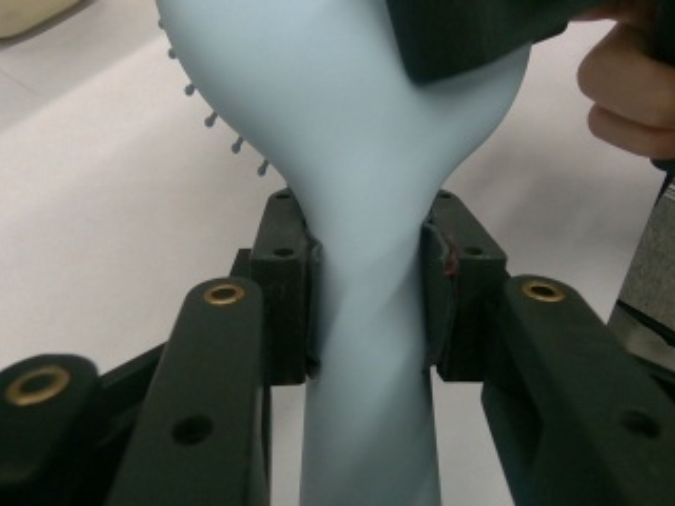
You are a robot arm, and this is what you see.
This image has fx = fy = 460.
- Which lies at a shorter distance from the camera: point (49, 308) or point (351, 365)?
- Looking at point (49, 308) and point (351, 365), what sits nearer the lens is point (351, 365).
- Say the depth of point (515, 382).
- The estimated depth of point (515, 382) from the camera is 2.7 inches.
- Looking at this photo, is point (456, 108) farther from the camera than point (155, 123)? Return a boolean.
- false
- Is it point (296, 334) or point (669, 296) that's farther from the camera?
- Between point (296, 334) and point (669, 296), the more distant from the lens is point (669, 296).
